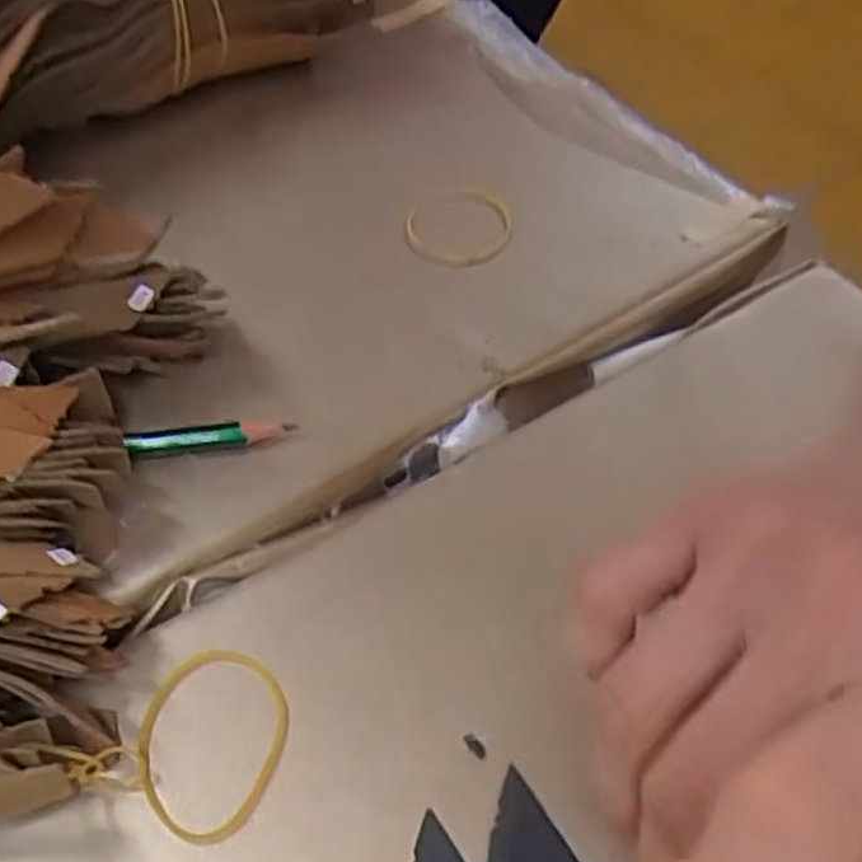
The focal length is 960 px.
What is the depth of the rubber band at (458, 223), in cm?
35.2
